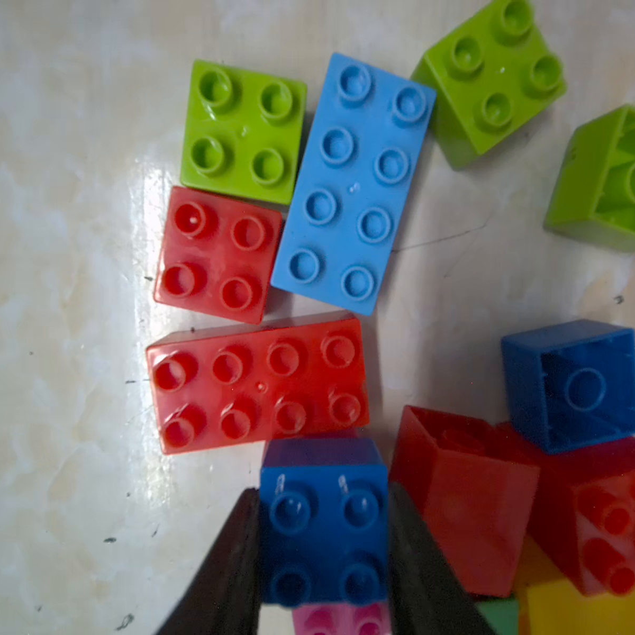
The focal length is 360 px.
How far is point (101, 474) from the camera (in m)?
0.126
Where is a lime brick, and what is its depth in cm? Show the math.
Pixel: (247, 109)
Edge pixels: (186, 123), (300, 141)
Apparent size = √((300 − 186)² + (141 − 123)²) = 115 px
Physical size ≈ 3.1 cm
Distance from the camera = focal length × physical size ÷ apparent size = 360 × 3.1 ÷ 115 = 9.7 cm
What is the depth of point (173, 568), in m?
0.131
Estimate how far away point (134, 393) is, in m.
0.124
